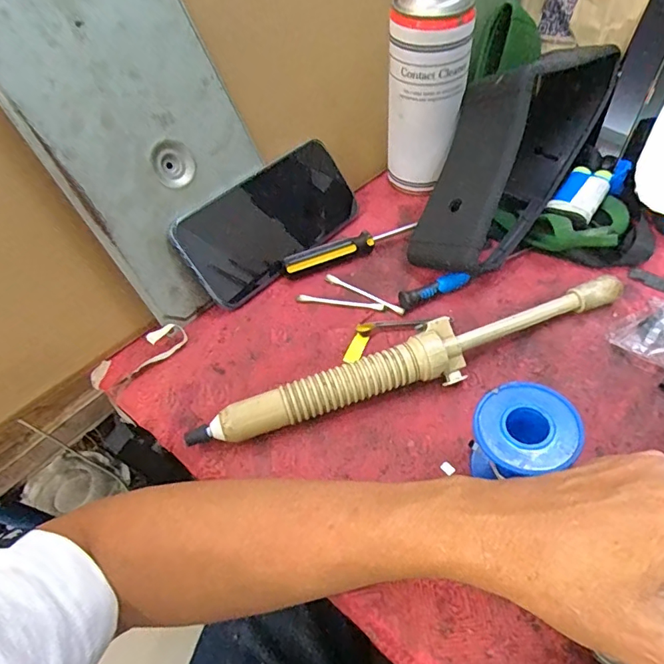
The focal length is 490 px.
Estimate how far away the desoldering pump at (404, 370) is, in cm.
34.1
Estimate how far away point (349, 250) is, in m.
0.411
